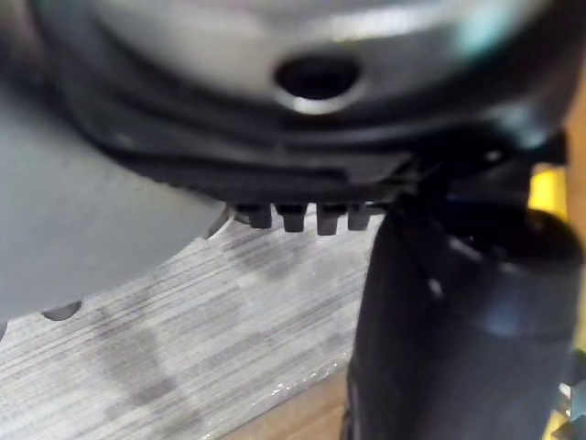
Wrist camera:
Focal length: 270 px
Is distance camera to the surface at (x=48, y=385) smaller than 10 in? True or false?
false
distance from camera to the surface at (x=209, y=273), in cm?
57.8
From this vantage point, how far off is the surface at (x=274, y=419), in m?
0.684
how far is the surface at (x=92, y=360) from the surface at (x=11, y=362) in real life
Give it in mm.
139
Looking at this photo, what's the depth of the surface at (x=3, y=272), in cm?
6.8
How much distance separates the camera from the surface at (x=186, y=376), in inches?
24.0
